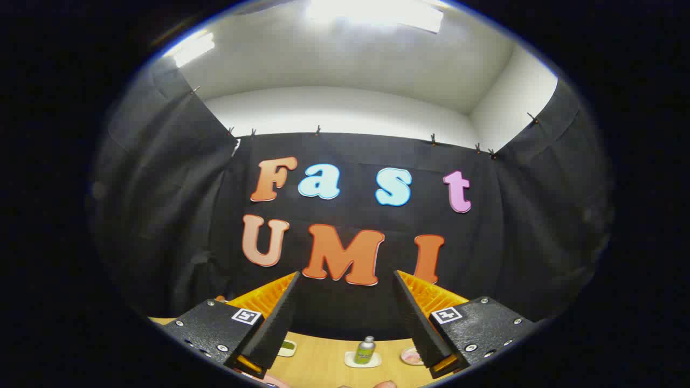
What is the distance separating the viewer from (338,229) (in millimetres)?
794

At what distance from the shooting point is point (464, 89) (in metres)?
1.252

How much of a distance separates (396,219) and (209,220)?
3.520 feet

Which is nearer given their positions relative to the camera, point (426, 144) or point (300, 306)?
point (300, 306)

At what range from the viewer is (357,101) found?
153.2 cm

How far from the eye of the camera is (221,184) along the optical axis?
927 mm

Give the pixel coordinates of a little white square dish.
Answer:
(350,361)

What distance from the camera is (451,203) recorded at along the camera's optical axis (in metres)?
0.783

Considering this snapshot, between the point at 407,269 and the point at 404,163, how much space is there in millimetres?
605

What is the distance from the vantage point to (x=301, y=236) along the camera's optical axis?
799mm

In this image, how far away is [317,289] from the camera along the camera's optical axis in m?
0.716

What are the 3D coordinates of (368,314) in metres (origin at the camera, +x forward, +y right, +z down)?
(0.659, 0.090, 0.606)

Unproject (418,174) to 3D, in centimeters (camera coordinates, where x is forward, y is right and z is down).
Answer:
(84.8, 35.2, -15.4)

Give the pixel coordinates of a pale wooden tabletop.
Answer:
[323,364]

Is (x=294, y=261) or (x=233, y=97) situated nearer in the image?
(x=294, y=261)

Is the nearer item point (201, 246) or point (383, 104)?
point (201, 246)

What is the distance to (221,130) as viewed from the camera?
0.942 meters

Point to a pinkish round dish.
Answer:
(411, 355)

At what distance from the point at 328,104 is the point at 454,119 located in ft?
4.550

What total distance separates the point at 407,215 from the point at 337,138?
0.634 meters
